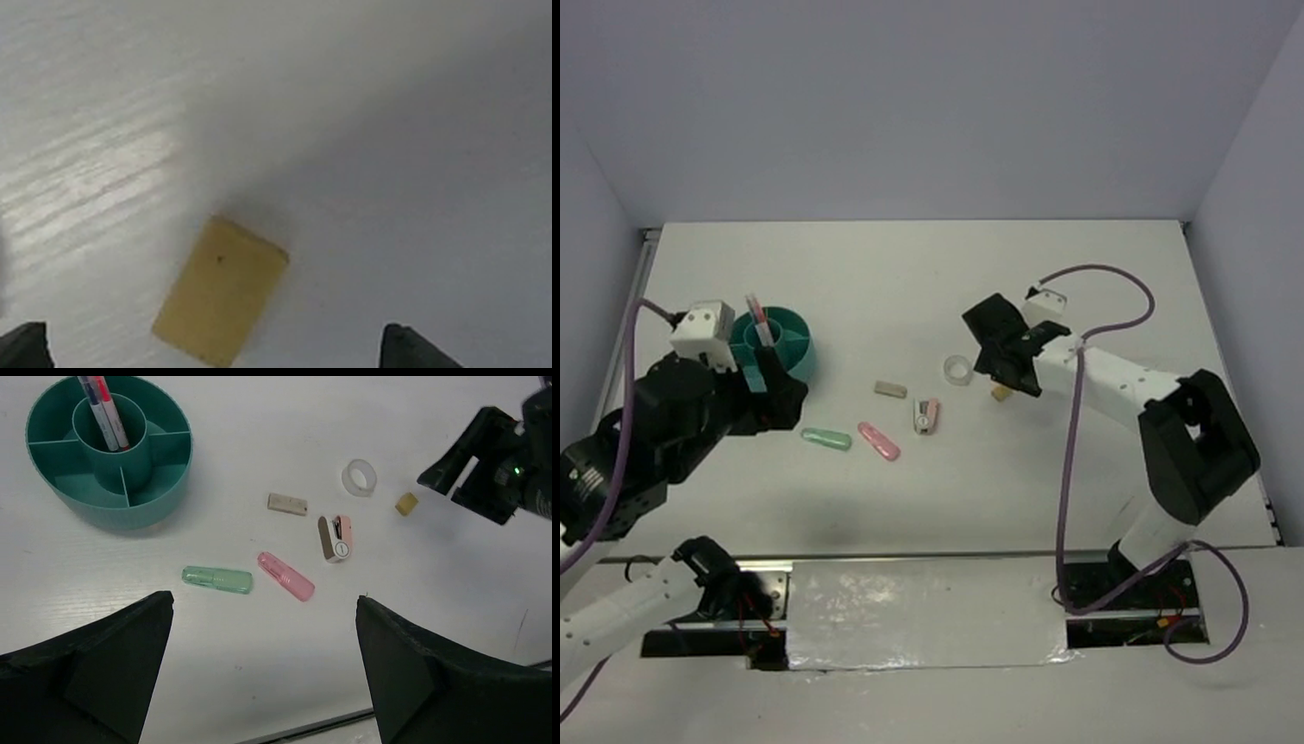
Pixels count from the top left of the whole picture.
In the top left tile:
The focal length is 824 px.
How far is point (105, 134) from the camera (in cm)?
20.5
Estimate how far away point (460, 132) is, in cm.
19.8
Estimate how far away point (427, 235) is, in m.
0.203
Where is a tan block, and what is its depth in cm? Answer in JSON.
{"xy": [220, 291], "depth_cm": 19.9}
